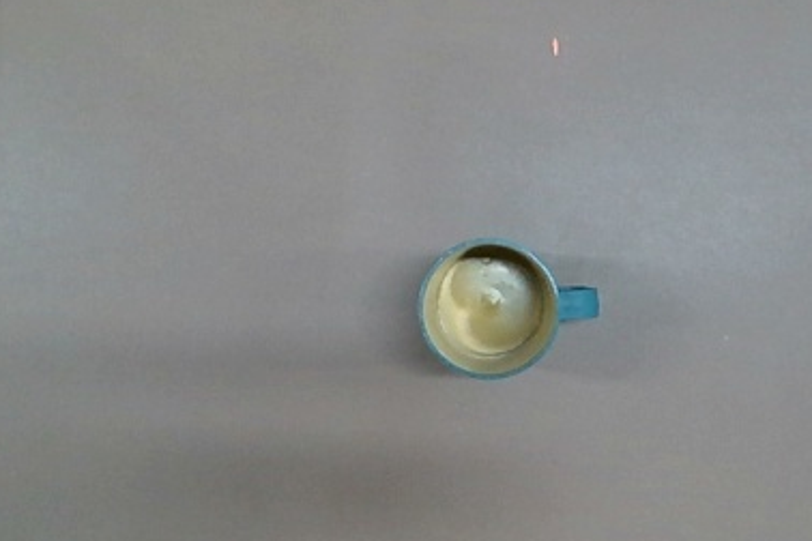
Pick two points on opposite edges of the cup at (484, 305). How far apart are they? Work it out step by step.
Actual size: about 9.5 cm
Edge pixels: (428, 272), (550, 345)
Size in the image = sqrt((550 - 428)^2 + (345 - 272)^2) = 142 px
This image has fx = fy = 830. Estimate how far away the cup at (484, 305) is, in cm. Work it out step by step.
Distance from the camera = focal length * actual size / size in the image = 830 * 9.5 / 142 = 55.5 cm
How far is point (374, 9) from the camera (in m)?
0.57
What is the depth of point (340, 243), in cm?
57.7
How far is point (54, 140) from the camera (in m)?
0.58
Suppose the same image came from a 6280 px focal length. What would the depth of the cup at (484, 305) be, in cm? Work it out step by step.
Distance from the camera = focal length * actual size / size in the image = 6280 * 9.5 / 142 = 420.1 cm
